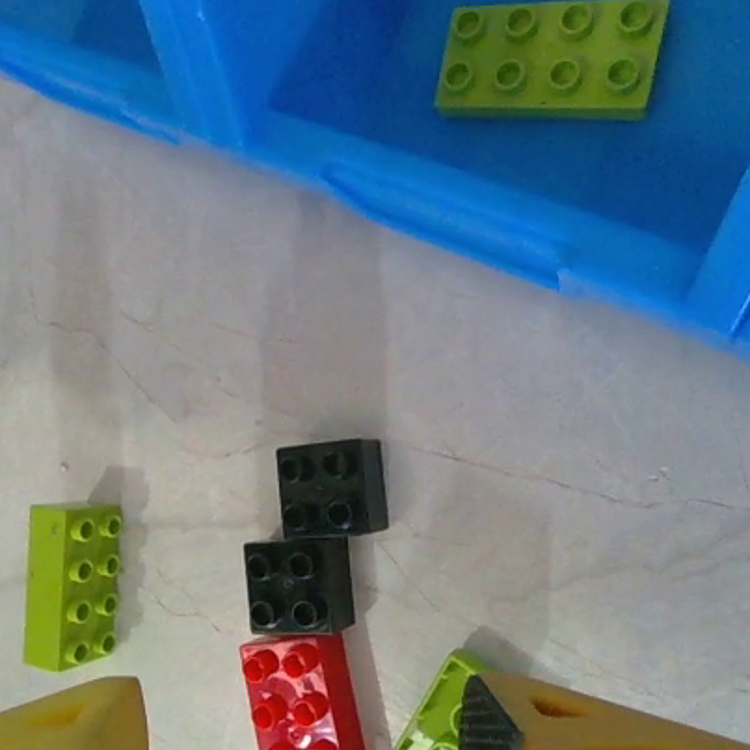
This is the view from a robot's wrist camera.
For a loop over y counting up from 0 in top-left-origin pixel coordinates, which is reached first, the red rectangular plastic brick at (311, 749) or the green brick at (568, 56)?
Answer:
the green brick
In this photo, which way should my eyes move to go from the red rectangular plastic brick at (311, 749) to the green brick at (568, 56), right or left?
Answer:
right
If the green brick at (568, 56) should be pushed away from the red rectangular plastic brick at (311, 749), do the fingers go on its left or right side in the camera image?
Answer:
left
